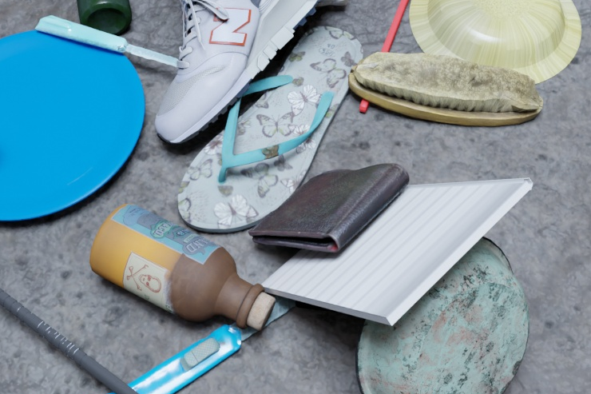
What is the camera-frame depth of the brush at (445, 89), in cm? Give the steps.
Edge pixels: (350, 75), (542, 103)
Actual size across the line of sight ≈ 19.2 cm
Size in pixels = √((542 - 350)² + (103 - 75)²) = 194 px
Focal length ≈ 730 px
Distance from the camera = focal length · actual size / size in pixels = 730 · 19.2 / 194 = 72.2 cm
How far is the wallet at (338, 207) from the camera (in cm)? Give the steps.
Edge pixels: (248, 233), (409, 176)
Actual size across the line of sight ≈ 14.5 cm
Size in pixels = √((409 - 248)² + (233 - 176)²) = 171 px
Distance from the camera = focal length · actual size / size in pixels = 730 · 14.5 / 171 = 61.9 cm
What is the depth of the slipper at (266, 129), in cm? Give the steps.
Edge pixels: (360, 42), (194, 229)
Actual size across the line of sight ≈ 24.3 cm
Size in pixels = √((360 - 194)² + (229 - 42)²) = 250 px
Distance from the camera = focal length · actual size / size in pixels = 730 · 24.3 / 250 = 71.0 cm
